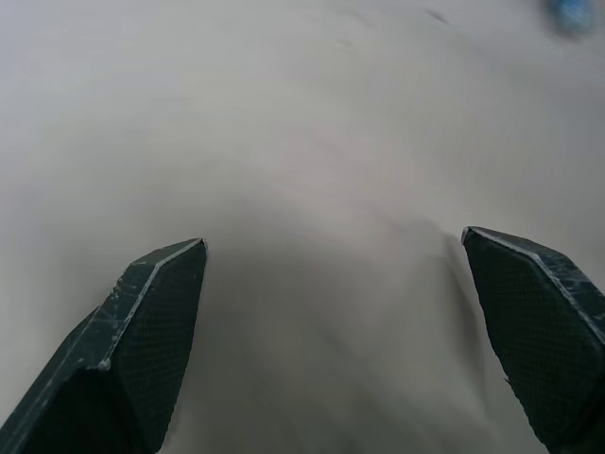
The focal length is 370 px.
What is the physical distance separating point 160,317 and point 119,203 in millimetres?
52

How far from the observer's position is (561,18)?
182mm

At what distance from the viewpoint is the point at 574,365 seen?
5.9cm

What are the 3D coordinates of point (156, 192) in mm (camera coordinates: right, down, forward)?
(-44, -11, 111)

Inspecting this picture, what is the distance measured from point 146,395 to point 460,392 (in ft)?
0.22

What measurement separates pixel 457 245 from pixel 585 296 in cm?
4.5

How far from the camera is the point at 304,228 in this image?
10.8cm

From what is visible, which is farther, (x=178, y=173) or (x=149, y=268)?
(x=178, y=173)

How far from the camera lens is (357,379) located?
86 millimetres

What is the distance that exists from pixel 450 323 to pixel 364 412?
31 mm

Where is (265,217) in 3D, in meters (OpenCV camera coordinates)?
(-0.011, -0.003, 0.109)

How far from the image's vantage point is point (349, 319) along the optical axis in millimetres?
93

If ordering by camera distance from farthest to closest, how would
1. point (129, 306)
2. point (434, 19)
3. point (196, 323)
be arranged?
point (434, 19)
point (196, 323)
point (129, 306)

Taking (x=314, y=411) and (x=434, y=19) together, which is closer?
(x=314, y=411)

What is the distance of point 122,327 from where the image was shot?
60 mm

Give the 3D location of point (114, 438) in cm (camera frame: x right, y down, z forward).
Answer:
(-3.1, 3.4, 6.0)

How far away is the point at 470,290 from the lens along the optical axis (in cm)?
9.9

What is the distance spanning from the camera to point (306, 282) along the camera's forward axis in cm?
9.8

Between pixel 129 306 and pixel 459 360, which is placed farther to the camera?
pixel 459 360

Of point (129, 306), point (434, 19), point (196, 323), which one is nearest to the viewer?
point (129, 306)

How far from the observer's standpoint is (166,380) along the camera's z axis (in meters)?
0.07

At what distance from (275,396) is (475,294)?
0.190 ft
